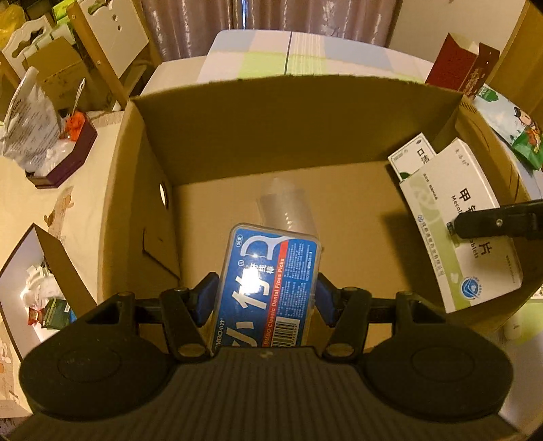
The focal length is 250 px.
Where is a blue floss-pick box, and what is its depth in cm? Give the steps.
Position in the image: (268, 271)
Edge pixels: (219, 286), (313, 301)
Apparent span = √((313 − 219)² + (301 − 286)²) = 95 px
Physical span ≈ 5.1 cm
Depth = focal length × physical span / apparent span = 250 × 5.1 / 95 = 13.4 cm
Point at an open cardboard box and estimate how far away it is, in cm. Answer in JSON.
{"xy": [288, 126], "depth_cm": 21.8}
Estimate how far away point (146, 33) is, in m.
0.791
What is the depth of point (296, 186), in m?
0.262
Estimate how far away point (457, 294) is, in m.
0.143
